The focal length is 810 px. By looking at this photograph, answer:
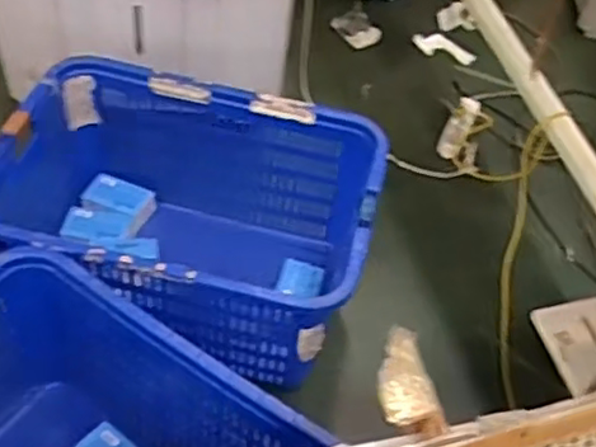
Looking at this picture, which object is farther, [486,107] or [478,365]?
[486,107]

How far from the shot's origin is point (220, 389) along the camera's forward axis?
120.4cm

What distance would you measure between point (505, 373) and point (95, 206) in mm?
952

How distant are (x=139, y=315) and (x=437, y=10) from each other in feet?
5.285

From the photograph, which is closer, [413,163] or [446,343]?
[446,343]

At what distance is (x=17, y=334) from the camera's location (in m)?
1.378

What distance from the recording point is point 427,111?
2.119 m

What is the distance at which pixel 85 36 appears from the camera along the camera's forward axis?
5.662ft

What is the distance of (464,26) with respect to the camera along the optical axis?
244.5cm

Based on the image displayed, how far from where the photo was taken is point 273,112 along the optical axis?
1.656m

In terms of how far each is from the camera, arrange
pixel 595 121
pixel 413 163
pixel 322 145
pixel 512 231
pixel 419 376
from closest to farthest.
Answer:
pixel 419 376, pixel 322 145, pixel 512 231, pixel 413 163, pixel 595 121

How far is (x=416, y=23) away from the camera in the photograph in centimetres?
245.8

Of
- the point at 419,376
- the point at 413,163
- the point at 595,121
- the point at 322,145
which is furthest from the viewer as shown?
the point at 595,121

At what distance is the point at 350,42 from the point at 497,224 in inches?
31.61

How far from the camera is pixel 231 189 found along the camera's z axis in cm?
181.3

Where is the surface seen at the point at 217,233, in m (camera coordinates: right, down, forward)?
(-0.180, 0.021, 1.825)

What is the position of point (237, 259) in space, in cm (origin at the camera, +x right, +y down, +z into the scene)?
(-13.2, 7.8, 175.9)

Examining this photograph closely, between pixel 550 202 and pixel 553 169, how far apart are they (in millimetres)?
78

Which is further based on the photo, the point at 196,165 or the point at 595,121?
the point at 595,121

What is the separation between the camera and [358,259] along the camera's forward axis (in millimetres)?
1408

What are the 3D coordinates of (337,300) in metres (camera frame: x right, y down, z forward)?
(0.066, 0.128, 1.357)

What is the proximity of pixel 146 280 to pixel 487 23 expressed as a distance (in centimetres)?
107.4

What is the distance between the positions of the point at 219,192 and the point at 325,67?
0.717m
